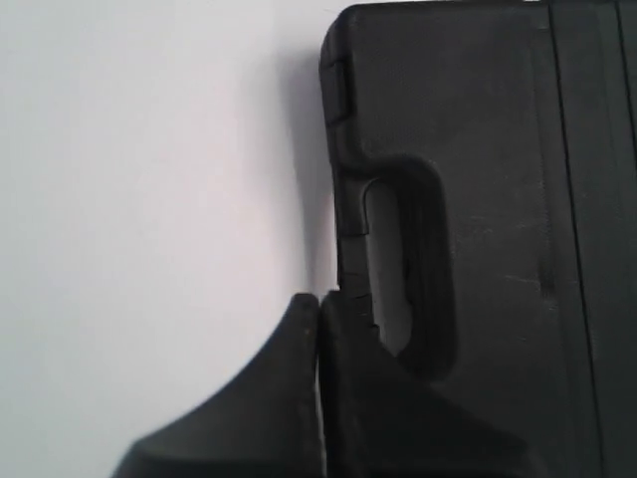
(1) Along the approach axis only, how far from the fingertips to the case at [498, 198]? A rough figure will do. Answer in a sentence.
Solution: The remaining forward travel before the fingers are even with the case at [498, 198] is 0.14m.
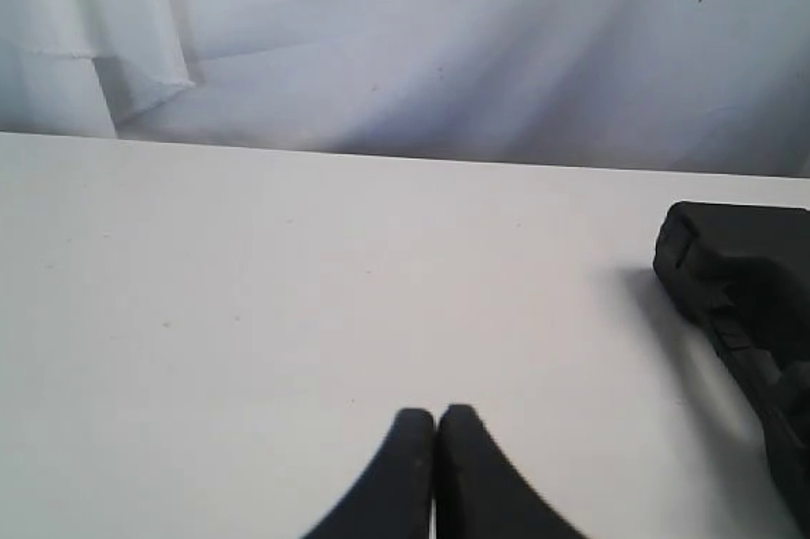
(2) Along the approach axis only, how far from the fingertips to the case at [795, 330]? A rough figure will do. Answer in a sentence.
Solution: The remaining forward travel before the fingers are even with the case at [795, 330] is 0.27m.
